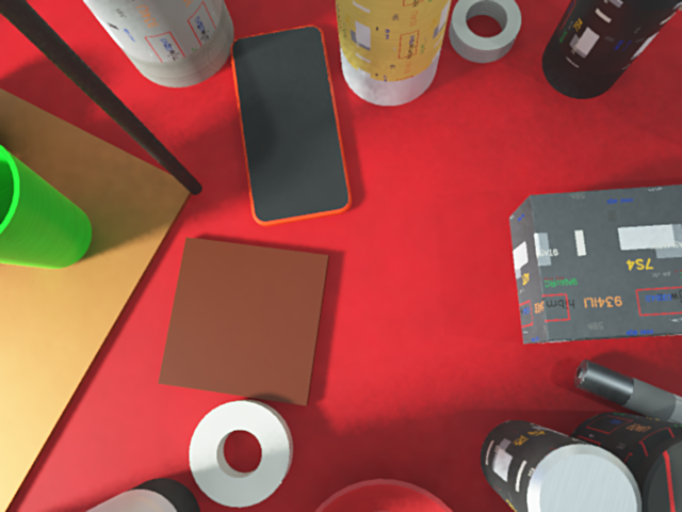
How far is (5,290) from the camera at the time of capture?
439mm

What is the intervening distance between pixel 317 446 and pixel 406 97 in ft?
0.882

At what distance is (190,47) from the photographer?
0.423 metres

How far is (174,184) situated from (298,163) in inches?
3.86

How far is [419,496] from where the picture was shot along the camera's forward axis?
37.6cm

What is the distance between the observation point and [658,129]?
0.441 metres

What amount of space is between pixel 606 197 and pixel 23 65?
1.523ft

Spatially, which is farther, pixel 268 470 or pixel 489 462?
pixel 268 470

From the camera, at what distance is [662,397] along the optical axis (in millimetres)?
386

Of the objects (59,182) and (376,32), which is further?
(59,182)

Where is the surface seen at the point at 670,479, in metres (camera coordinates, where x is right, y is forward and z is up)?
(0.162, 0.284, -0.110)

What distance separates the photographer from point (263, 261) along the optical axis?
430 mm

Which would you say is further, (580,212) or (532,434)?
(580,212)

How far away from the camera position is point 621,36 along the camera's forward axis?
0.365 metres

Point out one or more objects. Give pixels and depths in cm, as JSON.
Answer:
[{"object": "tile", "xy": [245, 321], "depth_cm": 42.3}, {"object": "phone", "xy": [290, 126], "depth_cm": 44.9}]

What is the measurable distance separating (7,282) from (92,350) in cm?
8.7

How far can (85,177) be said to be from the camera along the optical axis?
17.81 inches

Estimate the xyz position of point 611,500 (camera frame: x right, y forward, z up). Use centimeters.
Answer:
(12.7, 27.1, -11.5)
